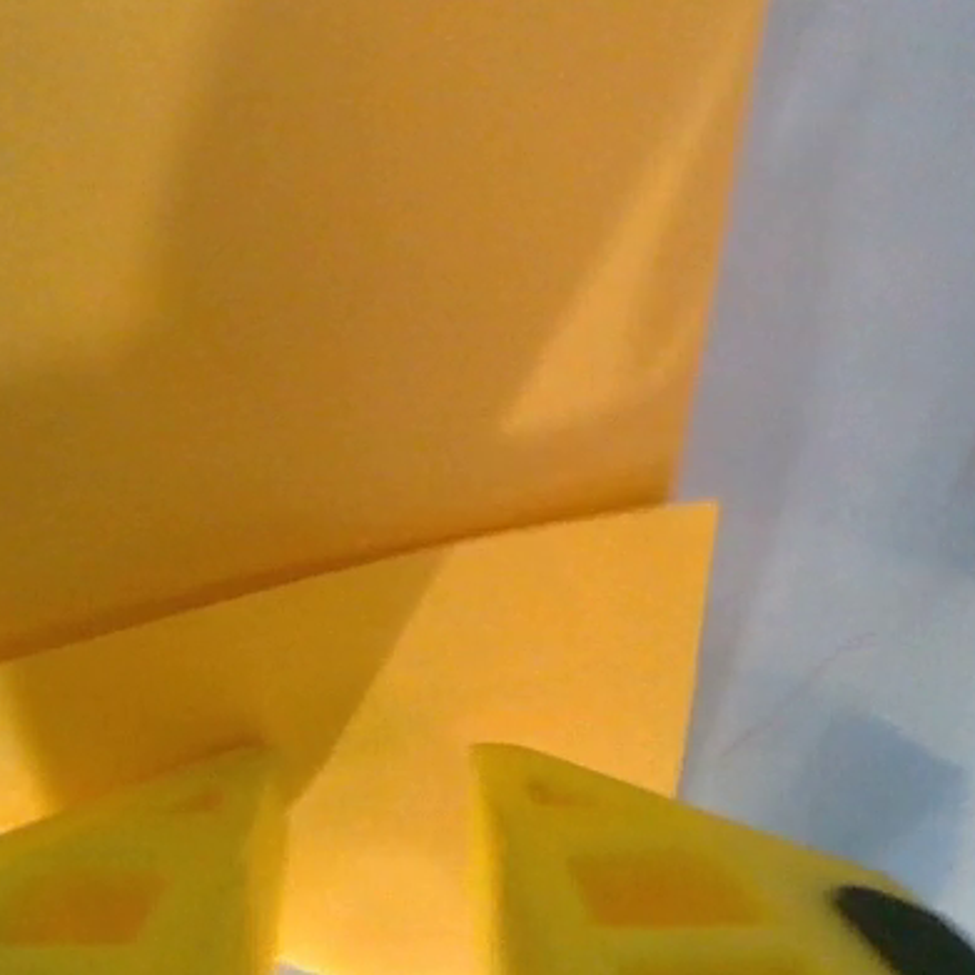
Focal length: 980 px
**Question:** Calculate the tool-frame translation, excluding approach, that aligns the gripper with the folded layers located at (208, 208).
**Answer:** left by 13 mm and up by 54 mm

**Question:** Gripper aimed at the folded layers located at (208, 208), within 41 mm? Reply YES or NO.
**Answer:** NO

